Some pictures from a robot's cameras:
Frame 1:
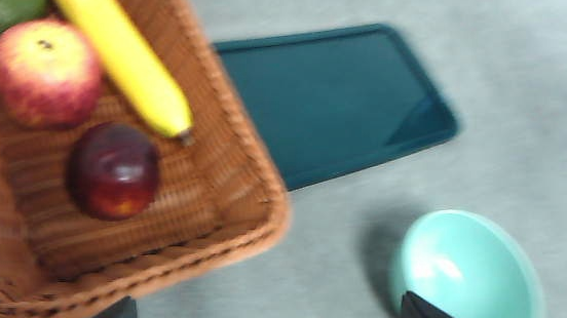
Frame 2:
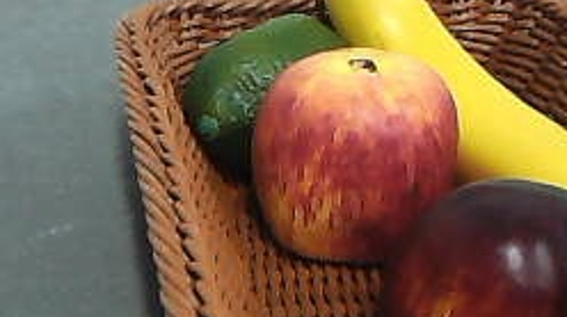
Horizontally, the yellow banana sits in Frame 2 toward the right.
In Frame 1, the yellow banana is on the left.
